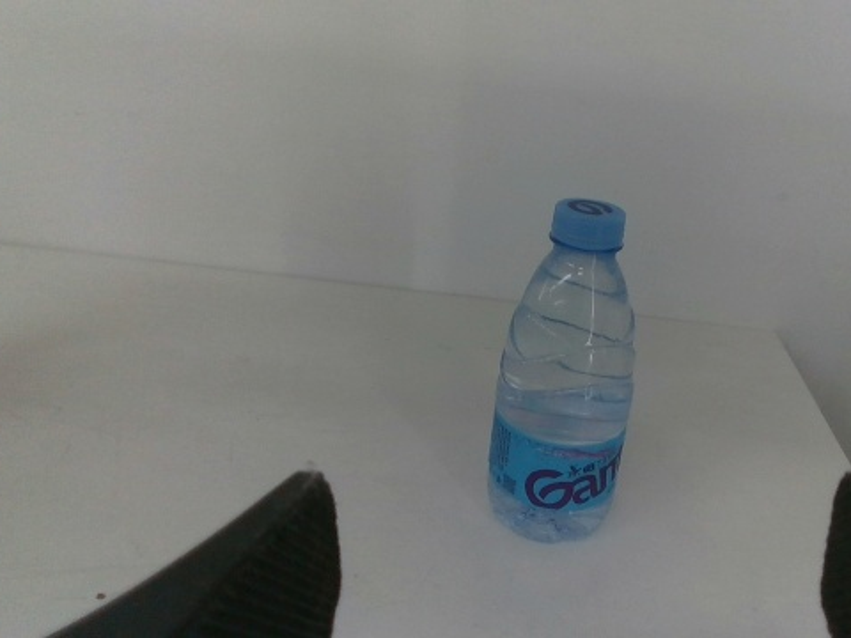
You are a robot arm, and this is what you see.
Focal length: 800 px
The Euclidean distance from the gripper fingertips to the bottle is 0.239 metres.
